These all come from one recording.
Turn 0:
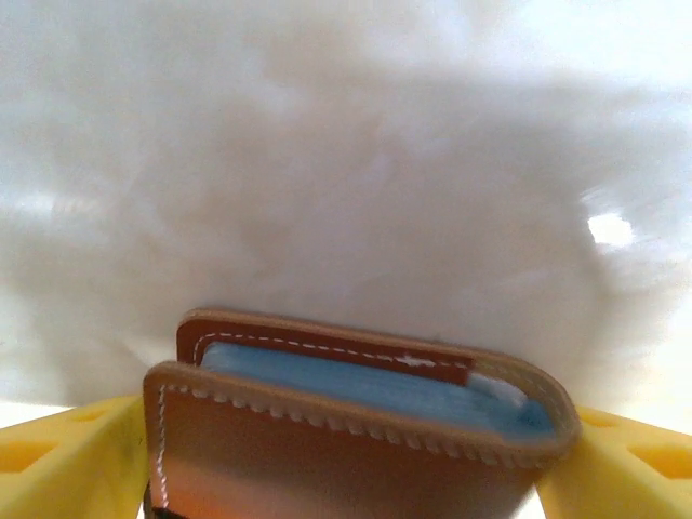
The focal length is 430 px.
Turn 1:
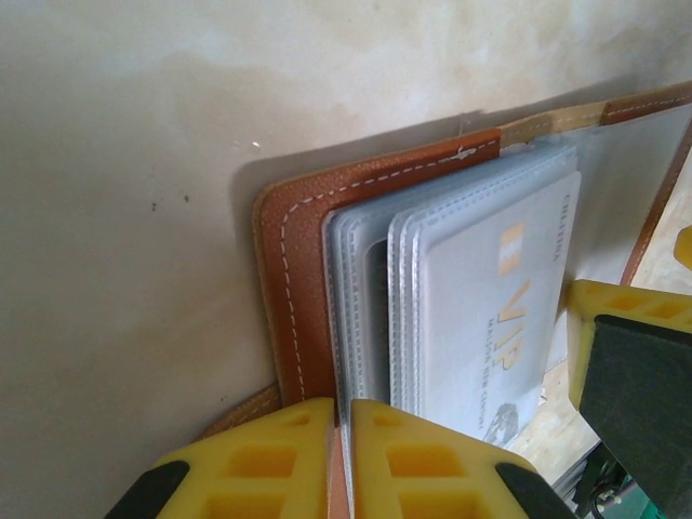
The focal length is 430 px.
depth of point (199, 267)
Approximately 7 cm
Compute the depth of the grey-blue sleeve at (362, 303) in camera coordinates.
Approximately 8 cm
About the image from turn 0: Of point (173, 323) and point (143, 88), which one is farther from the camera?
Point (173, 323)
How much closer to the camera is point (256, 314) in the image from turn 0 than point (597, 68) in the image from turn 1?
3 cm
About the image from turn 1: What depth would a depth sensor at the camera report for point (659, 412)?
Approximately 11 cm
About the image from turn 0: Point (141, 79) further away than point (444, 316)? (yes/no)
No
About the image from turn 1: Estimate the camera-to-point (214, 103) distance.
Approximately 6 cm
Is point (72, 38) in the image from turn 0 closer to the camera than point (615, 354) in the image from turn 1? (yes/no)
Yes
